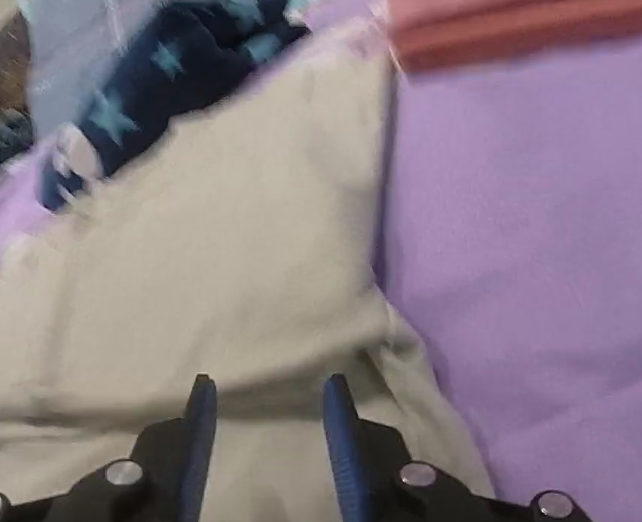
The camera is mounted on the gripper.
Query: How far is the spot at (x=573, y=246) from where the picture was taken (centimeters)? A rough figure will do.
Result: About 13 cm from the camera.
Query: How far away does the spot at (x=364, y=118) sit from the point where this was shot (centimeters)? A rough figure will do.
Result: 23 cm.
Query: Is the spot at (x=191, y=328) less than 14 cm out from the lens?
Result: no
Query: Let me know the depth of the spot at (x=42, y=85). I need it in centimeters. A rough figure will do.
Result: Its depth is about 88 cm.
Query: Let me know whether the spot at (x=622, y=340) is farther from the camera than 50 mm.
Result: yes
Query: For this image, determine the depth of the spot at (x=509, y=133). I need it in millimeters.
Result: It's 173 mm away.
